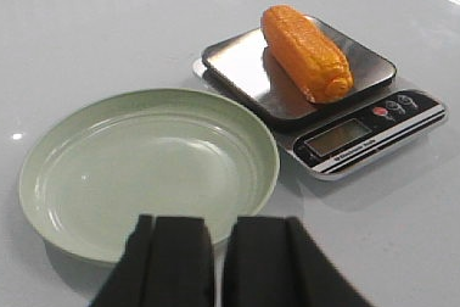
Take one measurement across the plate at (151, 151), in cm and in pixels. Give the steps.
Actual span ≈ 19.3 cm
Edge pixels: (20, 196), (275, 148)
Apparent span = √((275 − 20)² + (196 − 148)²) = 259 px
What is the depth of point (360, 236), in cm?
42.9
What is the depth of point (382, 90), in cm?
52.6
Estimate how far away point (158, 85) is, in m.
0.591
